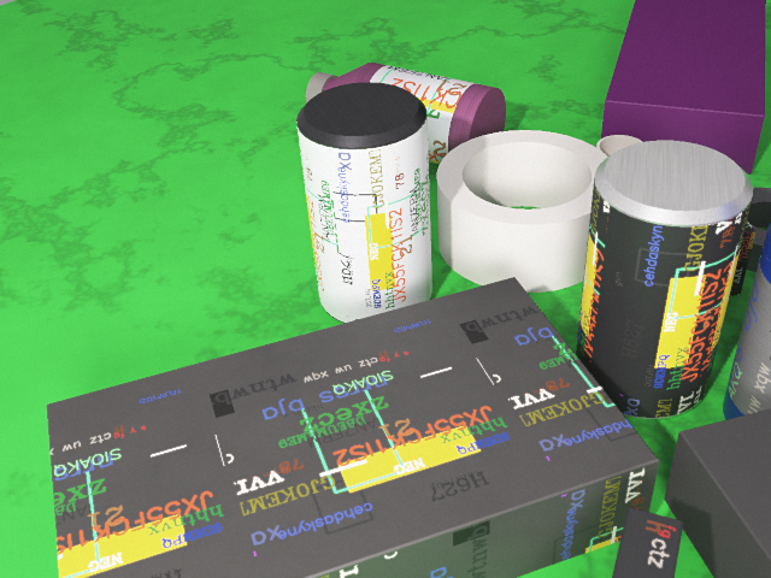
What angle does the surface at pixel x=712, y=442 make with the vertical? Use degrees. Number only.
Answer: 90
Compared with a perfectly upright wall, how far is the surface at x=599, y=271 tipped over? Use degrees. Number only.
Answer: 0
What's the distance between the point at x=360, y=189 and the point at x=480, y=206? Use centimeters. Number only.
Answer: 9.3
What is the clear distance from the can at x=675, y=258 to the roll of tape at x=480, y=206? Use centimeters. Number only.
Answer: 4.7
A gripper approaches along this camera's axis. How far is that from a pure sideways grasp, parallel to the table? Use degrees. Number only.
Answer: 39
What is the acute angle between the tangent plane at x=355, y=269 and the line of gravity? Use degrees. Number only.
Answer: 0
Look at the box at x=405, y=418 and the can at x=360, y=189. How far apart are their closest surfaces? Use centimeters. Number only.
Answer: 3.7
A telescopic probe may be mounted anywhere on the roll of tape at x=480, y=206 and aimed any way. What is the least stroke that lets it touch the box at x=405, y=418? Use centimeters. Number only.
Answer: 4.6
